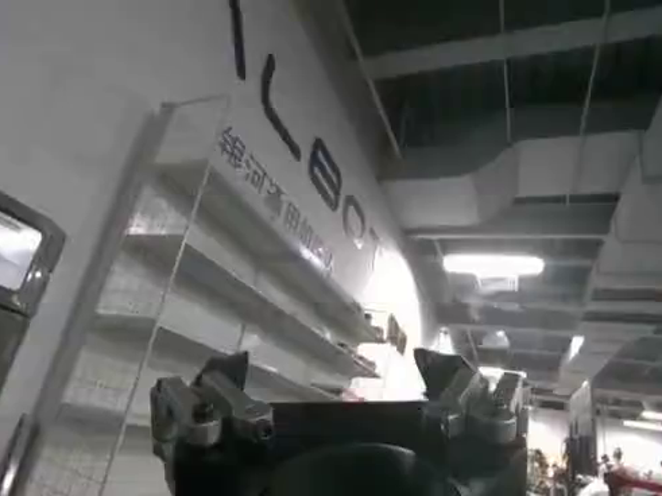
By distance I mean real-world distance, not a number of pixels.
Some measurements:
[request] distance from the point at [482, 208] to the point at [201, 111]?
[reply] 4.37 meters
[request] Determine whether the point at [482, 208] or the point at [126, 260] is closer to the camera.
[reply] the point at [126, 260]
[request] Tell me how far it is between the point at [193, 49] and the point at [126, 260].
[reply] 1.27 meters
